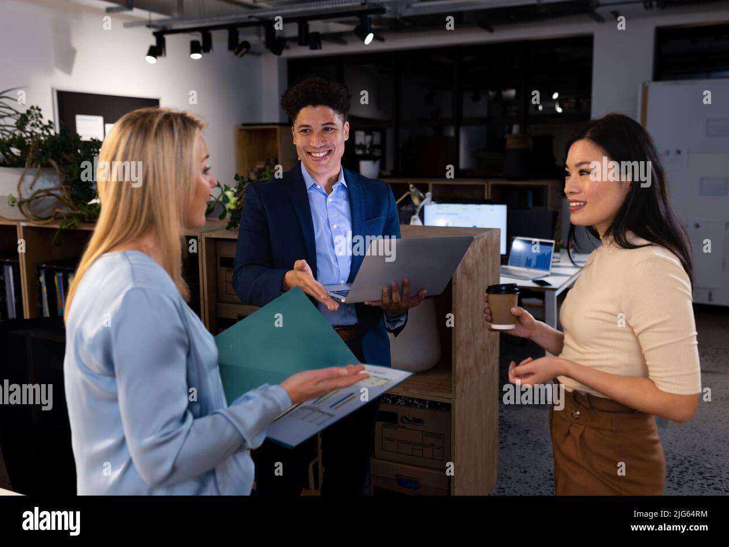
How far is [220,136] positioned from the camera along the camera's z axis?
862 centimetres

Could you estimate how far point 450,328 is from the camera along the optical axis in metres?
2.96

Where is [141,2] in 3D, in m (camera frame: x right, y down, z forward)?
(-2.29, -2.79, 6.74)

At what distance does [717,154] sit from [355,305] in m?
5.62

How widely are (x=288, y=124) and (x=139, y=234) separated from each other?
7.96m

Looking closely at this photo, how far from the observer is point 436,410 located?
8.27 ft

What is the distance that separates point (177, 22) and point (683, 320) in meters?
6.83

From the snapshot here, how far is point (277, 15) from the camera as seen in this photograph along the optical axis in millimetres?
6430

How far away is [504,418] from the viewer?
411 centimetres

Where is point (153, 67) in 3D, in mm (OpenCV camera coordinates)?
(-2470, -2413, 7690)

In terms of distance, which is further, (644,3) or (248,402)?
(644,3)

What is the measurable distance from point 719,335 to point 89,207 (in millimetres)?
5342

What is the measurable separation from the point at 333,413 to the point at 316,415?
36 mm

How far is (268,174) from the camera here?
294cm

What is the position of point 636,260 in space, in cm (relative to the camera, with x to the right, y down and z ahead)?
(61, -3, 146)

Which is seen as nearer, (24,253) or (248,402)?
(248,402)

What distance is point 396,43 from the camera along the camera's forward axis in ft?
28.2

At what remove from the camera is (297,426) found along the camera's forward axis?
1.31m

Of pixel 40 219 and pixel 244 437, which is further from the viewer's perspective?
pixel 40 219

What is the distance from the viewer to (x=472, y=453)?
8.64 ft

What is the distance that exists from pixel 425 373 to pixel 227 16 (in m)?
5.19
